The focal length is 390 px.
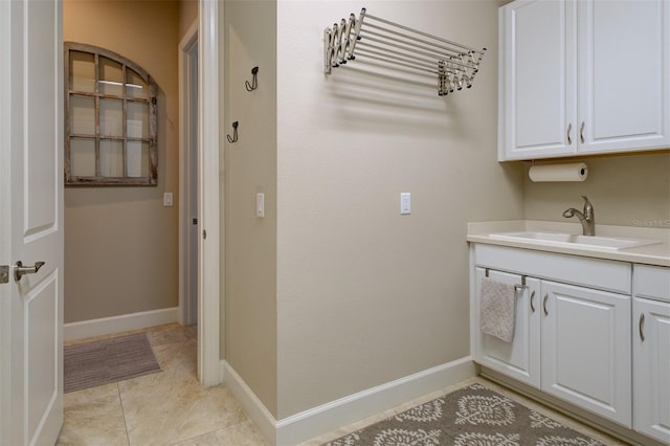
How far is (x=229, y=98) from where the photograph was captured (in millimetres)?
2203

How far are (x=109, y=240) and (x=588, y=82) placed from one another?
342 cm

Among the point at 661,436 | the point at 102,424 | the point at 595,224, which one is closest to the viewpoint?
the point at 661,436

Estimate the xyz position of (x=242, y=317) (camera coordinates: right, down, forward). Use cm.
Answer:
(-50, 51, 210)

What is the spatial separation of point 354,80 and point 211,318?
1.55 m

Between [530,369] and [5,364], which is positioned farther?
[530,369]

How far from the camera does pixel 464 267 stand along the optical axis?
92.2 inches

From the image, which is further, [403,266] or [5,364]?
[403,266]

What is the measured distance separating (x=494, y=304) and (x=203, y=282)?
166 cm

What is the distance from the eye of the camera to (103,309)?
123 inches

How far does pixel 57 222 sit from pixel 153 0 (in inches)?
94.2

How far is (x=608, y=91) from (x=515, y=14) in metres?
0.78

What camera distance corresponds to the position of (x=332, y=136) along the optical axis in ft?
5.89

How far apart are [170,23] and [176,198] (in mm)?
1479

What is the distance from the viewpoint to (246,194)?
6.56 ft

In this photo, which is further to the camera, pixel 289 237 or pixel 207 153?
pixel 207 153

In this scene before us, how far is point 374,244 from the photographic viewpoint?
1.95m

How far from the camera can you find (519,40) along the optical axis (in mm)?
2346

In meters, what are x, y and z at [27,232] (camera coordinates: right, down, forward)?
(-1.07, 0.03, 1.37)

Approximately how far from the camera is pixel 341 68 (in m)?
1.80

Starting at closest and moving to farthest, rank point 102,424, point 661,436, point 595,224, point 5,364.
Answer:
point 5,364 → point 661,436 → point 102,424 → point 595,224

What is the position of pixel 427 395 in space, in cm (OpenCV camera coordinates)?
(51, 95, 217)

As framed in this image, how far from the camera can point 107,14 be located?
3.08m
